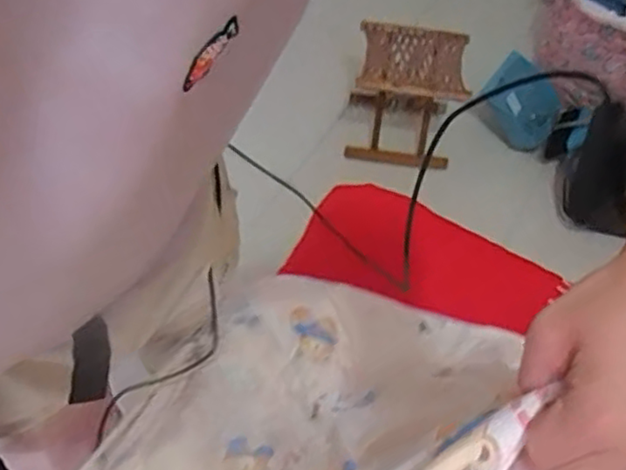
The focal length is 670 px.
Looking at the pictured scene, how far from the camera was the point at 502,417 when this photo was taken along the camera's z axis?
334 mm

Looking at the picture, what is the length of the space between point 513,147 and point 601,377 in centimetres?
173.0

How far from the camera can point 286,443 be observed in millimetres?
839

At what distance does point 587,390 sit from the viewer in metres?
0.290

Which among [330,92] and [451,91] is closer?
[451,91]

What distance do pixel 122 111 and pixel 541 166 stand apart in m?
1.763

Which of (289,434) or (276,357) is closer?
(289,434)

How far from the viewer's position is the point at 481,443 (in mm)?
336

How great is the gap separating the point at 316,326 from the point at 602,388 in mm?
752

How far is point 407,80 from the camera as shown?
1.651m

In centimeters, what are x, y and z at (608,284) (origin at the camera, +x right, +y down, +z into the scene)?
(14.5, 2.4, 31.8)

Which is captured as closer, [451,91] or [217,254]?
[217,254]

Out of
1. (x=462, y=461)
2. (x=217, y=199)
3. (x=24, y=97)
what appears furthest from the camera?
(x=217, y=199)

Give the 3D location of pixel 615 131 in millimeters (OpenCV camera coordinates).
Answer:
(162, -55, 345)

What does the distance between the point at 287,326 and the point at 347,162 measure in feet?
3.235

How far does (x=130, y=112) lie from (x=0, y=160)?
5.1 cm

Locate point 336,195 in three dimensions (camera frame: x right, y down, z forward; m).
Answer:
(0.047, -0.077, 1.301)

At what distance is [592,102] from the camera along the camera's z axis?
72.96 inches

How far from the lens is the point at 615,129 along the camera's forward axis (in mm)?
345

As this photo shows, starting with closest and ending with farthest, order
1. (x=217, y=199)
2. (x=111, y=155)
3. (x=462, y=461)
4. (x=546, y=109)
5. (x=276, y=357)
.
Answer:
(x=111, y=155)
(x=462, y=461)
(x=217, y=199)
(x=276, y=357)
(x=546, y=109)

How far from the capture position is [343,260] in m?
1.197

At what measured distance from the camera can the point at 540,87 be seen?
6.265ft

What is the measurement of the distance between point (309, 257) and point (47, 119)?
0.960 m
